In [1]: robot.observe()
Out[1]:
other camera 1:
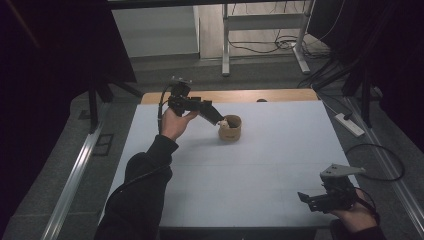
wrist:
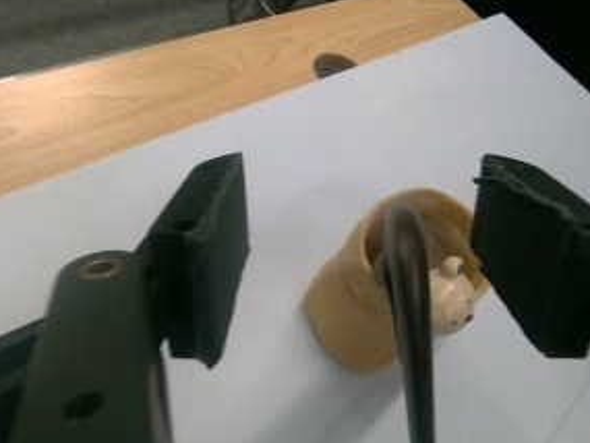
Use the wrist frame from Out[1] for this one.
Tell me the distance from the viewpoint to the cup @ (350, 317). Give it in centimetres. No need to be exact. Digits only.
22
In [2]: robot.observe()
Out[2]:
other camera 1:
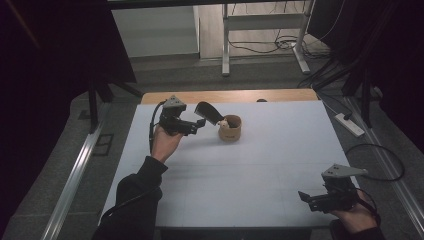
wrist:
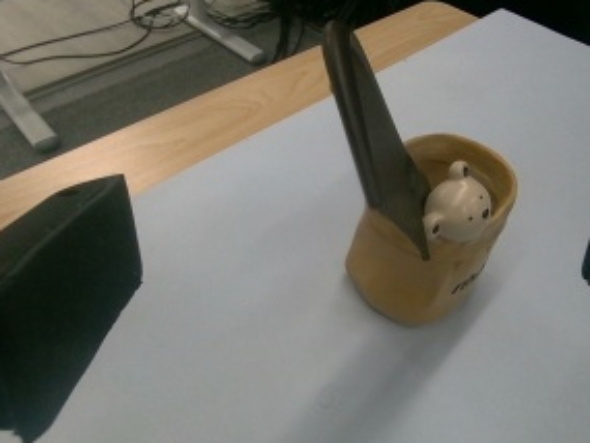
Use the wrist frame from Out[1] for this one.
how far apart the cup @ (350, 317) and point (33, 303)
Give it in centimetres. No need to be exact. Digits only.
16
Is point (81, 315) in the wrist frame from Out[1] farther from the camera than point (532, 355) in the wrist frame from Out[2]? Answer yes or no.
no
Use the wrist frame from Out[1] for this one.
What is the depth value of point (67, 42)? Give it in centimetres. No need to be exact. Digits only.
116
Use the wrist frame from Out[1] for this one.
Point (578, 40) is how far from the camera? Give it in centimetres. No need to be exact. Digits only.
77
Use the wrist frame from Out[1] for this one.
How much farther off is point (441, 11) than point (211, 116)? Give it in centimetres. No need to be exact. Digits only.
17
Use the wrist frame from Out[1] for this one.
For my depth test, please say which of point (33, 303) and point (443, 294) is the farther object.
point (33, 303)
